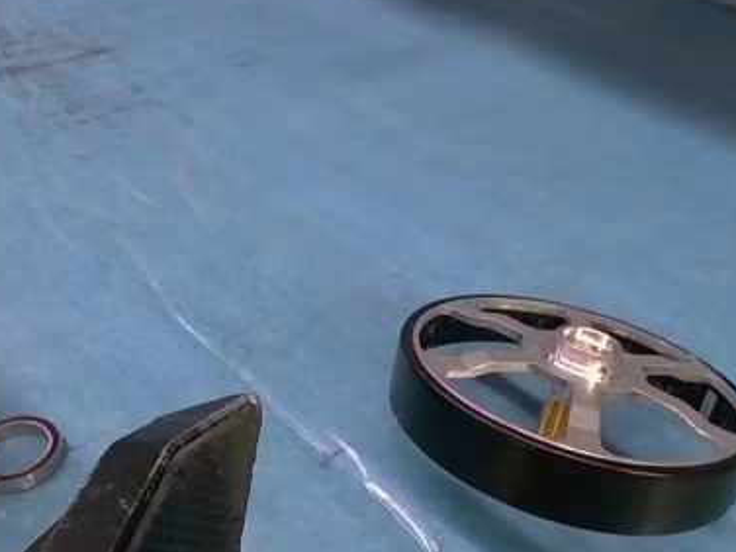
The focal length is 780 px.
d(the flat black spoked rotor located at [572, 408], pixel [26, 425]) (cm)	12.6
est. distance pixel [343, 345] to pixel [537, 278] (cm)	7.5
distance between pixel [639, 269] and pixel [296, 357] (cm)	12.8
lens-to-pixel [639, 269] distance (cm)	26.4
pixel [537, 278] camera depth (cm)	25.4
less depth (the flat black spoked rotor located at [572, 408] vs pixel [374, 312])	flat black spoked rotor located at [572, 408]
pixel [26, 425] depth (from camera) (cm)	18.4
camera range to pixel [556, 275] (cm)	25.7
